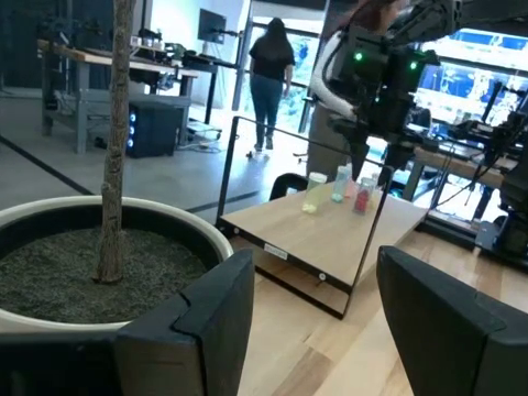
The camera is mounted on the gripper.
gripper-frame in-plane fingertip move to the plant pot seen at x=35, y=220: 0.146 meters left, 0.021 meters down
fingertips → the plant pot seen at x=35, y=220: 0.169 meters
